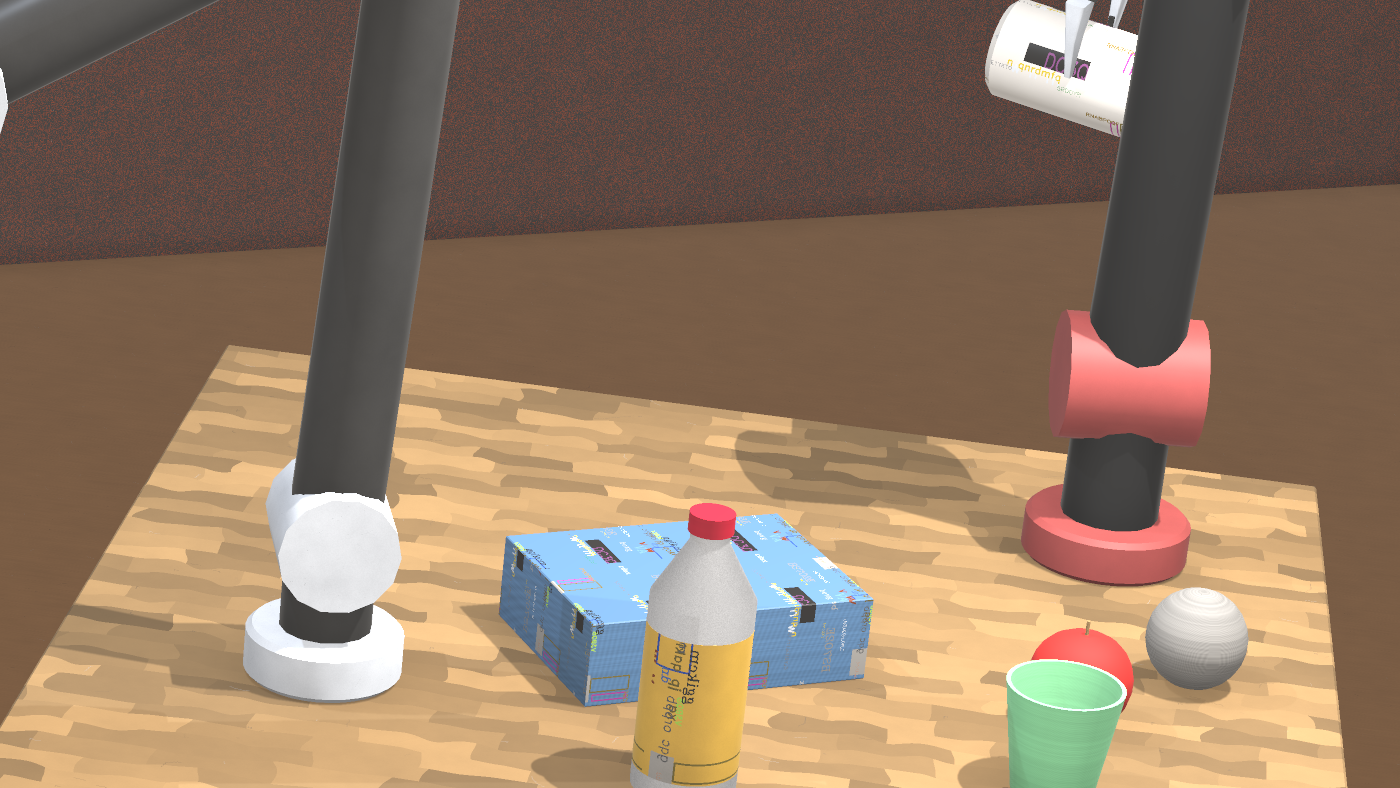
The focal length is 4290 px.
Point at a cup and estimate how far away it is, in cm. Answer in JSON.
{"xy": [1060, 723], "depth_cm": 279.7}
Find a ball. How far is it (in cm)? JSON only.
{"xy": [1196, 638], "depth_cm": 299.1}
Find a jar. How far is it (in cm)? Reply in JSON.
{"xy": [1040, 66], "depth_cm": 346.2}
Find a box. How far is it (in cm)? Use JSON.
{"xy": [612, 576], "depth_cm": 295.9}
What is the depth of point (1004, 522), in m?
3.291
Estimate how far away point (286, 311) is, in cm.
617.8
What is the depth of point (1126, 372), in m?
3.150
